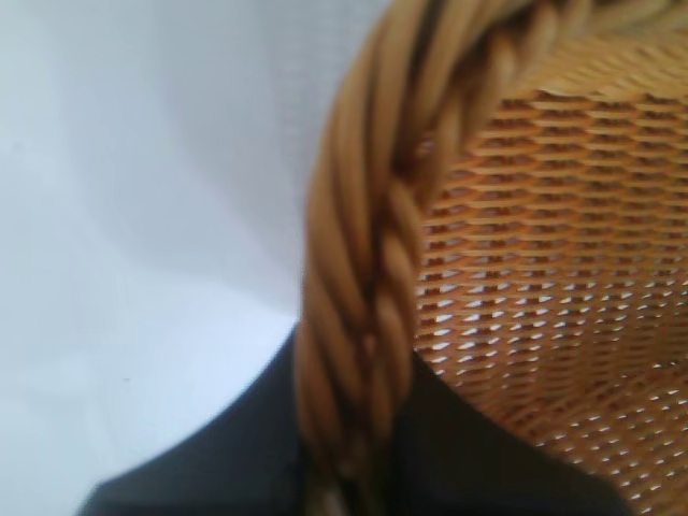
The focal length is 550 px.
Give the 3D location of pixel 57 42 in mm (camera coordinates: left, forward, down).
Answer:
(86, 164, -59)

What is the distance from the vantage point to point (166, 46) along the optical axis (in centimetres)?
17.3

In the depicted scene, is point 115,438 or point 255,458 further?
point 115,438

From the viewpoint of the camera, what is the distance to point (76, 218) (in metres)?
0.18

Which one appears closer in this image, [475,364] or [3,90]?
[3,90]

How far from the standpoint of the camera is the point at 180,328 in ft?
0.69

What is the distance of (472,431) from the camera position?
2.94 inches

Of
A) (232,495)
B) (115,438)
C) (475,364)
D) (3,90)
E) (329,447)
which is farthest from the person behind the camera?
(115,438)

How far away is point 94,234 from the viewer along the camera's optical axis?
7.41 inches

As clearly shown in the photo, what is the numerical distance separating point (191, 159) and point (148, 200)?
20 millimetres

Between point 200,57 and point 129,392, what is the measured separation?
0.13m

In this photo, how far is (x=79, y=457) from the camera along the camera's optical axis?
0.22 metres

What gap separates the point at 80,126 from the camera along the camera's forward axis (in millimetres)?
174

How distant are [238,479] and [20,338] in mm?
169

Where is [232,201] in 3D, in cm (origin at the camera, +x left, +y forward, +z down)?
(4.2, 19.9, -1.5)

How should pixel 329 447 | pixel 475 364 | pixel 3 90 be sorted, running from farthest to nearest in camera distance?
1. pixel 475 364
2. pixel 3 90
3. pixel 329 447

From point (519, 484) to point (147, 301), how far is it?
0.17 m

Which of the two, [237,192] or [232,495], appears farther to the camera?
[237,192]

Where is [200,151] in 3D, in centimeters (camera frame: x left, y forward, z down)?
(5.1, 18.8, -3.1)

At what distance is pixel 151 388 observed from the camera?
21.8 centimetres

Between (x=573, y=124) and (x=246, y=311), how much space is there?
0.13 meters

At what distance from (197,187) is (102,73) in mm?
45

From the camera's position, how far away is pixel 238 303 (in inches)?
8.46
